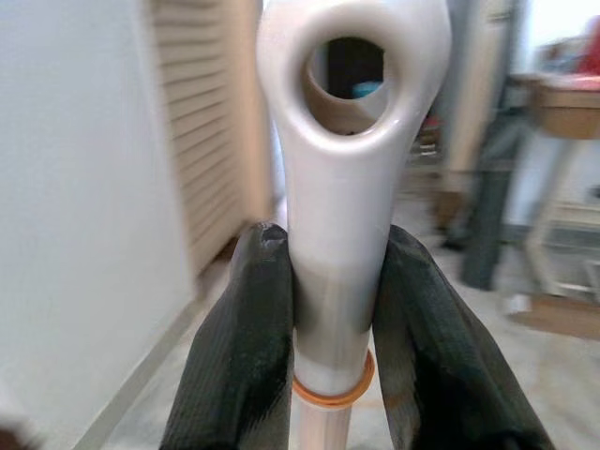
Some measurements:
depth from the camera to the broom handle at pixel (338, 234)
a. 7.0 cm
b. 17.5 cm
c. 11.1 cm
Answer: a. 7.0 cm
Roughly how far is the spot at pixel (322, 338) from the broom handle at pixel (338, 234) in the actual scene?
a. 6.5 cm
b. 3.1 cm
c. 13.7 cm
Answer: b. 3.1 cm
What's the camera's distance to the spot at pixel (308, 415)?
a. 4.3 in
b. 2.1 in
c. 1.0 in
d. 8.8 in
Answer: a. 4.3 in
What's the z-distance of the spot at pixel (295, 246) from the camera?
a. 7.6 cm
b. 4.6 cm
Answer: a. 7.6 cm
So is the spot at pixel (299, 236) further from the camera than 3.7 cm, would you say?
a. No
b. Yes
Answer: b. Yes
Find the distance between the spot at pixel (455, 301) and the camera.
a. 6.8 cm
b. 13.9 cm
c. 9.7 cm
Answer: a. 6.8 cm
